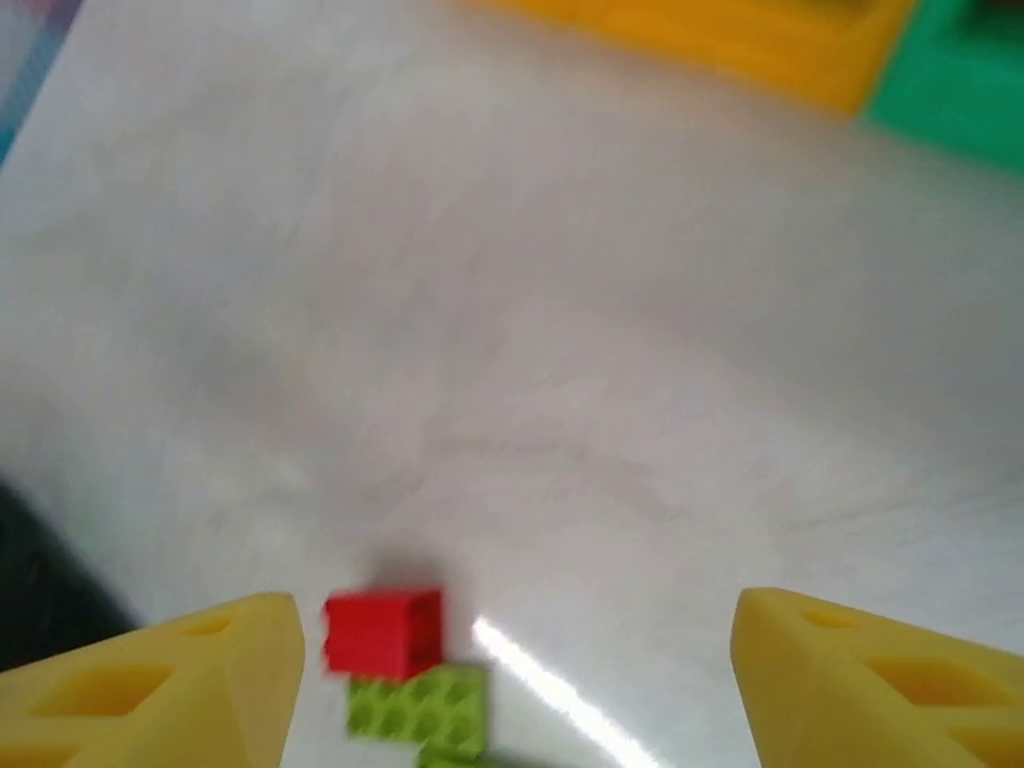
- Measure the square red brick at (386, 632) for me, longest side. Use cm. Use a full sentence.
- Judging from the image, the square red brick at (386, 632) is about 4.7 centimeters long.
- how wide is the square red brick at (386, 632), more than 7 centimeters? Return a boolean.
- false
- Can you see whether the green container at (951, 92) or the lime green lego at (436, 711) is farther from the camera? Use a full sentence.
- Between the lime green lego at (436, 711) and the green container at (951, 92), the one that lies farther from the camera is the lime green lego.
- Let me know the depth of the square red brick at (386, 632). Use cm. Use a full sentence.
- The square red brick at (386, 632) is at a depth of 24.6 centimeters.
